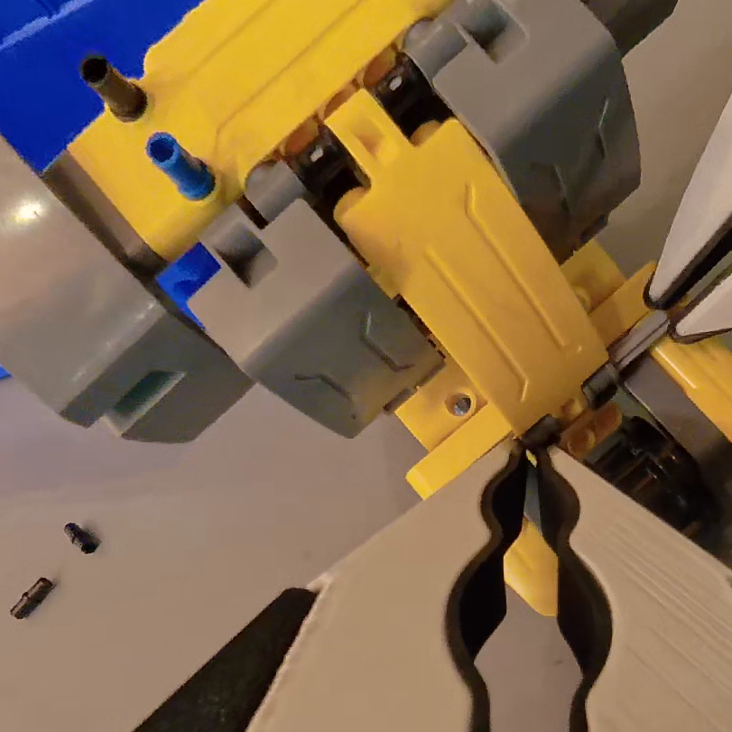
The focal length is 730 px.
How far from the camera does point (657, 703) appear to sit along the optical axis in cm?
6.8

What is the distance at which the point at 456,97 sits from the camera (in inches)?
4.85

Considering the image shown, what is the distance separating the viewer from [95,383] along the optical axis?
0.423 ft

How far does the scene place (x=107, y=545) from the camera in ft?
0.919

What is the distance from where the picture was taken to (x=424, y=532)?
0.344 feet

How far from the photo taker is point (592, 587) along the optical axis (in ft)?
0.296

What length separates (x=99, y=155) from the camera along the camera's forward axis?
136 mm
